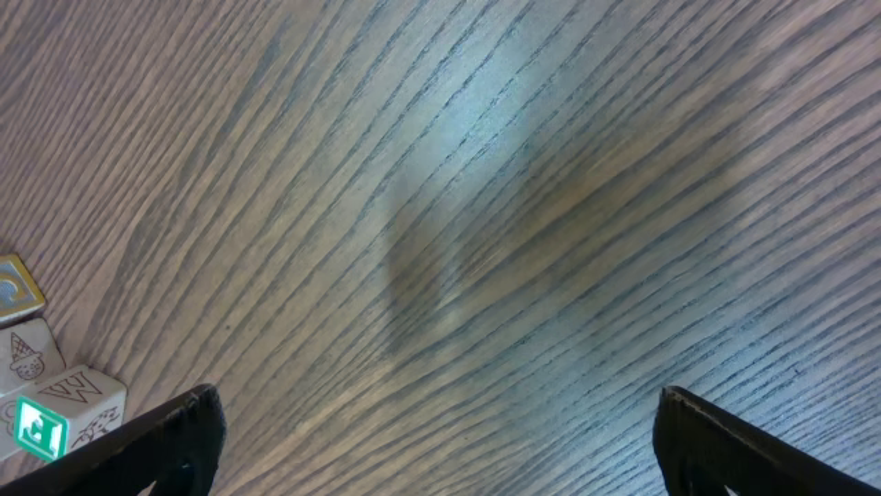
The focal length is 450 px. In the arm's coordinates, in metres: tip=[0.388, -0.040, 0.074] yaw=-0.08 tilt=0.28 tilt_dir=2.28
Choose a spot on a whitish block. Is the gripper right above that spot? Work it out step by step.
Whitish block: pixel (32, 363)
Spot straight below the gripper: (481, 287)
Offset right in the image ≈ -0.227 m
Offset up in the image ≈ -0.054 m
Image right, in the arm's axes = (cos(yaw), sin(yaw)) = (cos(-0.08), sin(-0.08)) = (0.997, -0.080)
Image up, in the arm's axes = (-sin(yaw), cos(yaw)) = (0.080, 0.997)
Move = offset right × image right + offset up × image up = -0.227 × (0.997, -0.080) + (-0.054) × (0.080, 0.997) = (-0.231, -0.036) m
New position = tip + move = (0.388, -0.040) + (-0.231, -0.036) = (0.157, -0.076) m
Distance to move = √((-0.231)² + (-0.036)²) = 0.234 m
Lined up (within 0.02 m)? 0.234 ≥ 0.02, so no
